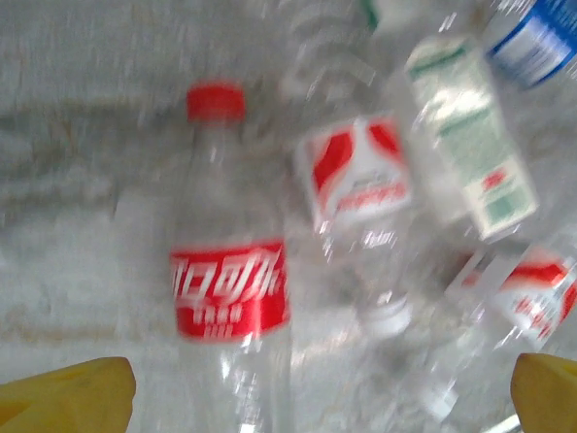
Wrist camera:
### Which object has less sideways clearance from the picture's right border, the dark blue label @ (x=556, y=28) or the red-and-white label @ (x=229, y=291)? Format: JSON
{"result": "the dark blue label"}

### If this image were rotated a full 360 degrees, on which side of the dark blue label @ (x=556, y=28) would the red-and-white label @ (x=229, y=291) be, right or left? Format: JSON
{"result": "left"}

